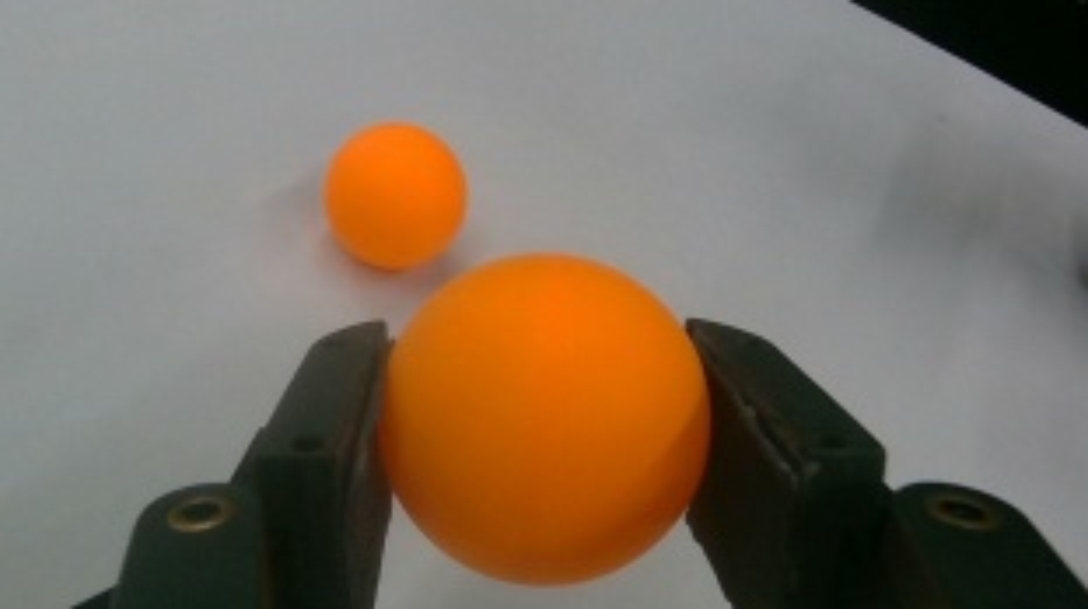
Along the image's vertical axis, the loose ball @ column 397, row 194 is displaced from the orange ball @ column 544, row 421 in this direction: up.
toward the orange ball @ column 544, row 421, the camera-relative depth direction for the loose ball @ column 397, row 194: closer
